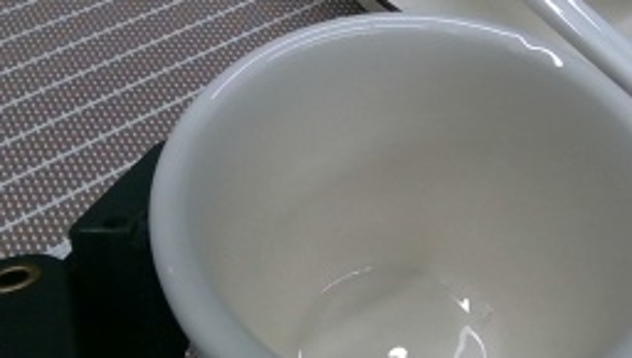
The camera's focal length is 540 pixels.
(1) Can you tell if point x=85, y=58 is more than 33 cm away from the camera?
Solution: No.
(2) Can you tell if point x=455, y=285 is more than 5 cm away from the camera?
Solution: Yes.
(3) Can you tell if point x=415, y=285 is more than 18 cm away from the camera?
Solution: No.
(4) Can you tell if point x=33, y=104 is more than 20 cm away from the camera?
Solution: No.
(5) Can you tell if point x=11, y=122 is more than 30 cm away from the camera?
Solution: No.
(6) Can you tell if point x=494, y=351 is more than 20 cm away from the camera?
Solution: No.
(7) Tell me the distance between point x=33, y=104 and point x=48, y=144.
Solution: 1.6 cm.
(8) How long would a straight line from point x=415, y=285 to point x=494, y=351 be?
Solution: 2.3 cm.
